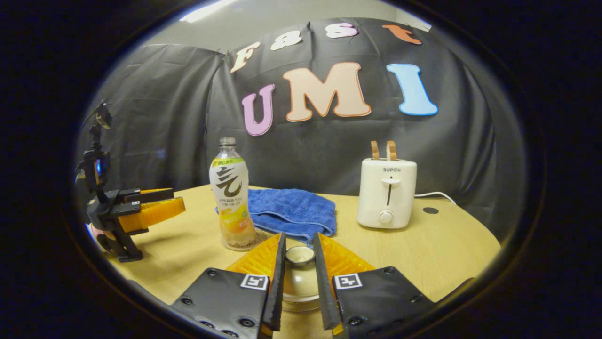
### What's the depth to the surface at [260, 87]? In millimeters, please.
778 mm

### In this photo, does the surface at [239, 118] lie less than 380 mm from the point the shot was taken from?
no

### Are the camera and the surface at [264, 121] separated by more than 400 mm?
yes

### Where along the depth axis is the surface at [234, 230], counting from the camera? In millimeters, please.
241 mm

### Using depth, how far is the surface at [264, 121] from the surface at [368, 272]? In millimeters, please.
886 mm

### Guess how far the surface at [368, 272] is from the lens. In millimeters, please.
63 mm

